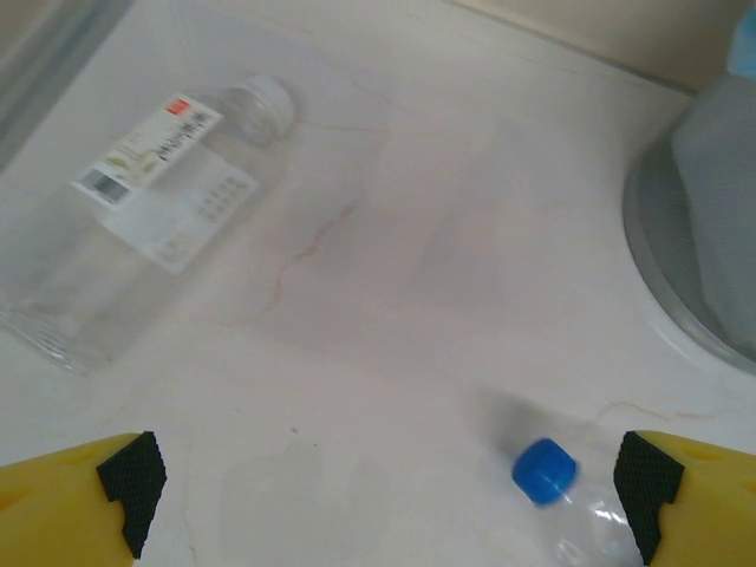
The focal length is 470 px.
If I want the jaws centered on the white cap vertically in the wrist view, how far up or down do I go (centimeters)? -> 5.6 cm up.
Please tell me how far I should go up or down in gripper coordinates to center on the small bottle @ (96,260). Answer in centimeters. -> 3.3 cm down.
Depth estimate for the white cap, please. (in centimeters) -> 28.0 cm.
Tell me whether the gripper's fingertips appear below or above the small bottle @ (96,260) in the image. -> Below.
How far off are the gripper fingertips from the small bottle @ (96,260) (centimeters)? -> 24.6 cm.
